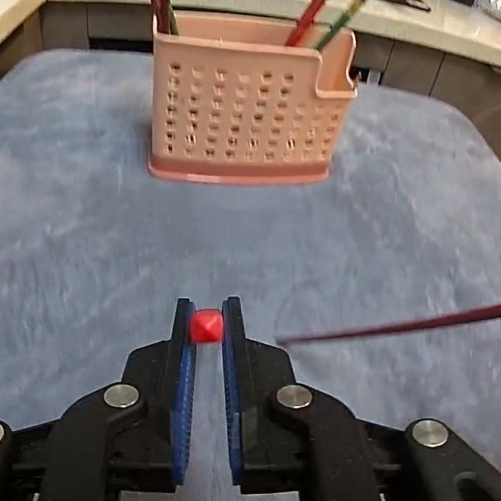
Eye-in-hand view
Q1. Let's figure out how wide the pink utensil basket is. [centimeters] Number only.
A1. 17.8

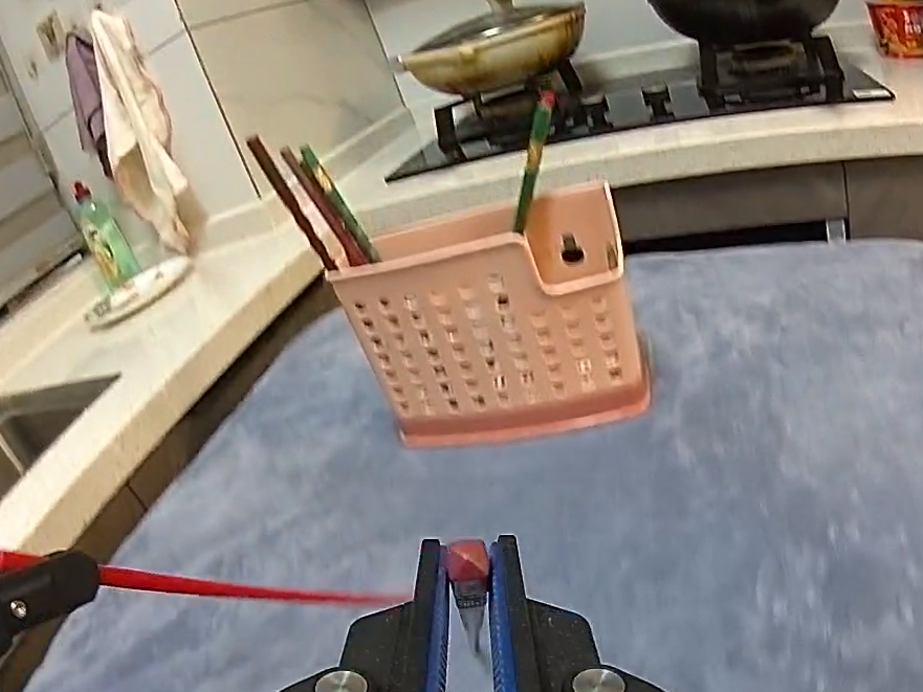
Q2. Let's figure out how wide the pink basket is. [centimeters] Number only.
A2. 17.9

